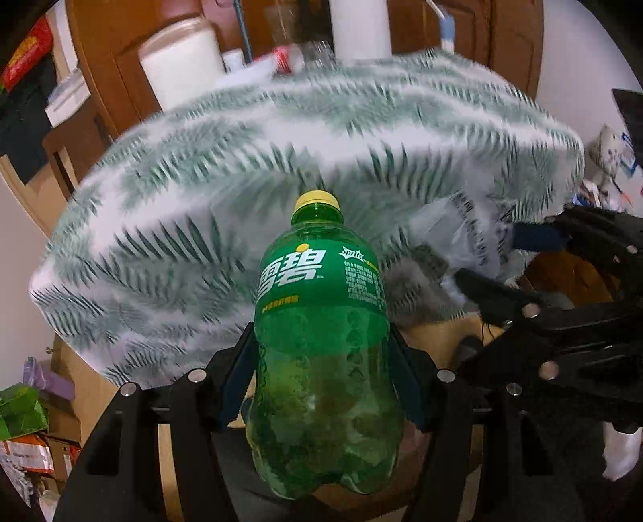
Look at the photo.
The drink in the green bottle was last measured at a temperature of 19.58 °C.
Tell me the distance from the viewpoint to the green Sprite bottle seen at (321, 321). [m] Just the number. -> 0.082
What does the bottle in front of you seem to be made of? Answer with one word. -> Plastic
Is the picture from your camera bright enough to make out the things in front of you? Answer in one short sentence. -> Yes, the scene is lit well enough to make things out clearly.
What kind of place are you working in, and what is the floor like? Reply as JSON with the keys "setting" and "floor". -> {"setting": "indoor room", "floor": "wood-look"}
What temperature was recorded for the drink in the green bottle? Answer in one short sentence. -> The drink was recorded at 19.58 °C.
